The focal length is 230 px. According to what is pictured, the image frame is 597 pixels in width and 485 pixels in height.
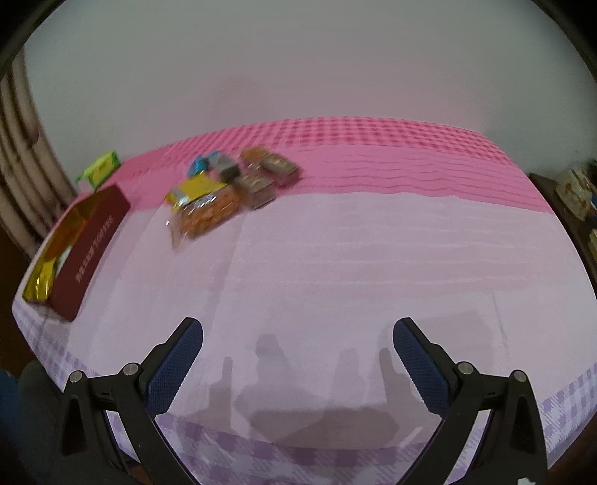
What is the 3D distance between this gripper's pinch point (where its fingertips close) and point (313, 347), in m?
0.04

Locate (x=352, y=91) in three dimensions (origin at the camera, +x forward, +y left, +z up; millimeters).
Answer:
(381, -113, 336)

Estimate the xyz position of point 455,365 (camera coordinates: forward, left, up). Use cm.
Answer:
(6.1, -5.7, -4.1)

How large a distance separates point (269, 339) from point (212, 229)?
0.14 meters

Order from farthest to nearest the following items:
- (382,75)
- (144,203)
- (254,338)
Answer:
(382,75) > (144,203) > (254,338)

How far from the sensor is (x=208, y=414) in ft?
0.40

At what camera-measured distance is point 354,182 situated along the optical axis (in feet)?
0.86

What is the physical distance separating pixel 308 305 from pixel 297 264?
40mm

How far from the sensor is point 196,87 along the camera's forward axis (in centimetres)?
39.2

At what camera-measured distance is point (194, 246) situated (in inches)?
8.96

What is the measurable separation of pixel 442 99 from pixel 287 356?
0.56 metres

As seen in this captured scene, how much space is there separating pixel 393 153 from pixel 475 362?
0.29 metres

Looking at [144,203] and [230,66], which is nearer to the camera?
[144,203]

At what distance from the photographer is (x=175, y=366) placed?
0.242 ft

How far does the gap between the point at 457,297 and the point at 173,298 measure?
0.25 meters

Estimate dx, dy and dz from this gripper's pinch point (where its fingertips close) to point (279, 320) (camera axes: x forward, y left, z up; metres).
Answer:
(0.035, 0.014, -0.013)

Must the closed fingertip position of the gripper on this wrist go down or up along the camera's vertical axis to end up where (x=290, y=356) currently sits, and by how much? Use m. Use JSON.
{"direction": "down", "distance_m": 0.034}

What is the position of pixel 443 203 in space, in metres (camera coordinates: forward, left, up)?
(0.223, -0.168, 0.058)

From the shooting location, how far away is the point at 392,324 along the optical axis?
5.87 inches

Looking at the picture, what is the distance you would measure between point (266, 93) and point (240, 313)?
1.502 feet

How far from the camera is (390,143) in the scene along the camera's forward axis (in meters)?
0.33

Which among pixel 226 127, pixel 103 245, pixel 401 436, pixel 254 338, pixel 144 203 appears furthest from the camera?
pixel 226 127

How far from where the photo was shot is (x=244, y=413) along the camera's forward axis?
122mm

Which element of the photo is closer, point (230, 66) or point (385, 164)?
point (385, 164)

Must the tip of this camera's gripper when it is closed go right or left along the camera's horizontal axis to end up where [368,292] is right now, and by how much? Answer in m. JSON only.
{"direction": "right", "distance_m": 0.053}

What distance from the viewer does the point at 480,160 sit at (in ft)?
0.92

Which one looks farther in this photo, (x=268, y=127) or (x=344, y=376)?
(x=268, y=127)
